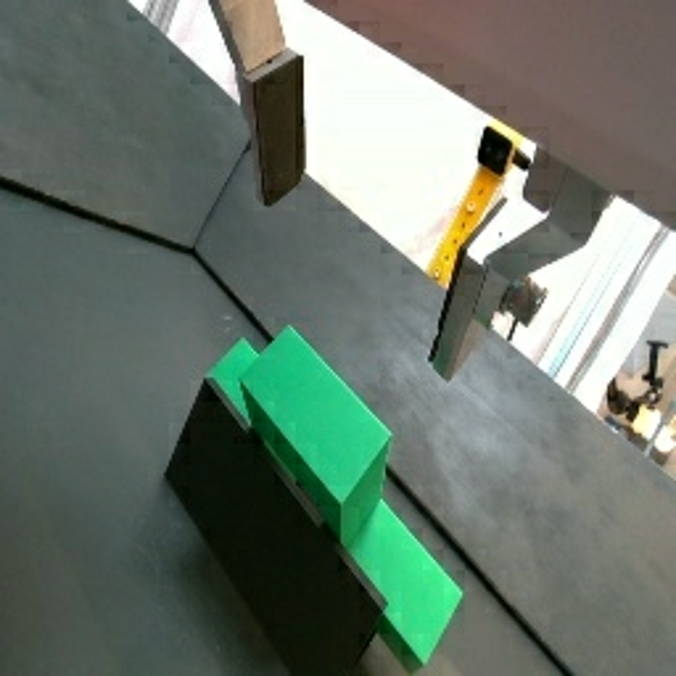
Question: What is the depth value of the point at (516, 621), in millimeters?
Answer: 349 mm.

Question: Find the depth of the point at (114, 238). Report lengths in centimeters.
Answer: 41.9 cm.

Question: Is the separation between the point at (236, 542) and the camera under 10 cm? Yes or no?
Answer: No.

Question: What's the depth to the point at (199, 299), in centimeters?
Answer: 44.2 cm.

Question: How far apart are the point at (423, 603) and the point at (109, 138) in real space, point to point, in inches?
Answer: 17.6 in.

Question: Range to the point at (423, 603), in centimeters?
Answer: 18.7 cm.

